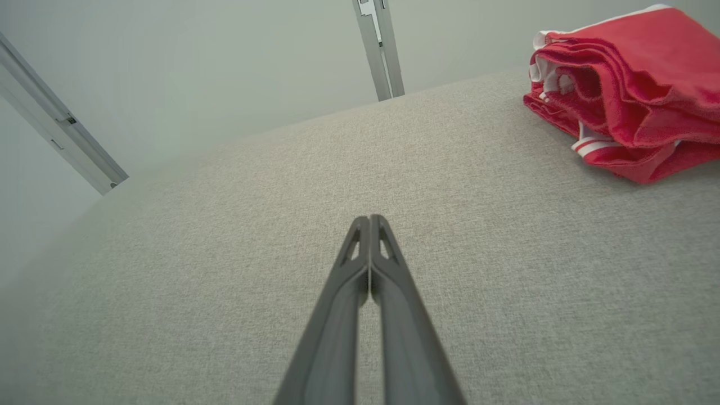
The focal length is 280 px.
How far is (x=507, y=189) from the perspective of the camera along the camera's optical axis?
0.737ft

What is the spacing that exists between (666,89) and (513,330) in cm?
16.2

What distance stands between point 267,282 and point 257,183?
6.18 inches

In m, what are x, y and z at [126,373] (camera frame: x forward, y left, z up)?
(0.216, 0.189, -0.140)

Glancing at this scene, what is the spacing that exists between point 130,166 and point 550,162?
1258mm

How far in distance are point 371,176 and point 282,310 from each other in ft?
0.49

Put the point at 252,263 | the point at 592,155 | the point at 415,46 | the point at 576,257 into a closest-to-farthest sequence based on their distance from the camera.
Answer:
the point at 576,257
the point at 592,155
the point at 252,263
the point at 415,46

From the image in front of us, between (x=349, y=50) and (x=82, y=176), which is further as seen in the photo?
(x=82, y=176)

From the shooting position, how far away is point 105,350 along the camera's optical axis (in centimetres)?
23.6

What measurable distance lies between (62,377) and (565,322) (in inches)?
15.90

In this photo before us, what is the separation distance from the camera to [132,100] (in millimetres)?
829

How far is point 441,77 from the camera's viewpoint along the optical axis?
723 millimetres

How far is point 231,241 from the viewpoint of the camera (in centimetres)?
27.8

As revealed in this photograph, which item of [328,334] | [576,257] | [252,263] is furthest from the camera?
[252,263]

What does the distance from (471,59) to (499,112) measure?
1.536 ft

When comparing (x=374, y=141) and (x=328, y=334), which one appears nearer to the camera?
(x=328, y=334)

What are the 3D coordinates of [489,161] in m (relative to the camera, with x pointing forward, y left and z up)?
(0.254, -0.117, 0.035)

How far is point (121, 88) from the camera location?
80.5 centimetres

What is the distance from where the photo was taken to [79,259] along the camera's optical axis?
0.36 meters

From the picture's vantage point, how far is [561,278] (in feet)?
0.55

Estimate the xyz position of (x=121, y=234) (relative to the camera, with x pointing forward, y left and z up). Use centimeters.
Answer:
(36.4, 32.0, -4.6)

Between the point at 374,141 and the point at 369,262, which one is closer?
the point at 369,262

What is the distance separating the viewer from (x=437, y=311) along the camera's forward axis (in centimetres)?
17.6
